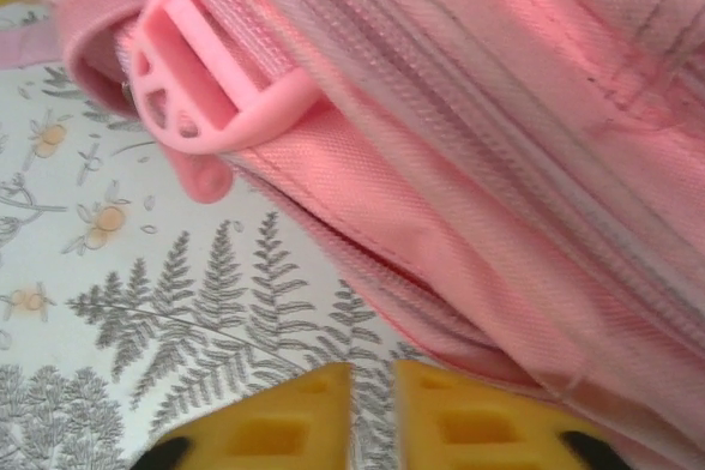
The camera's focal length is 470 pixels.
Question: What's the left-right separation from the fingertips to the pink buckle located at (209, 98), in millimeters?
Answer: Maybe 30 mm left.

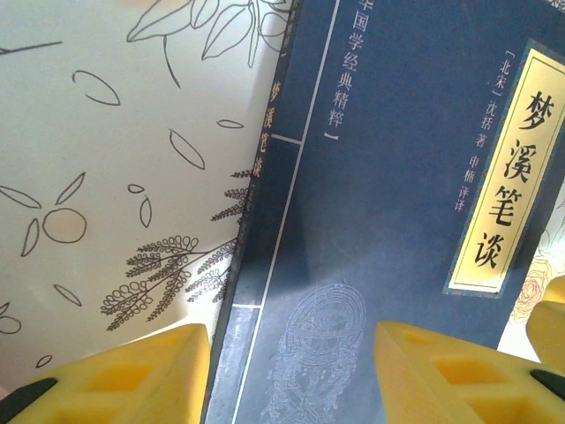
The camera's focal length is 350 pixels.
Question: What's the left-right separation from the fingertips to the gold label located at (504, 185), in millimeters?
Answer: Maybe 82 mm right.

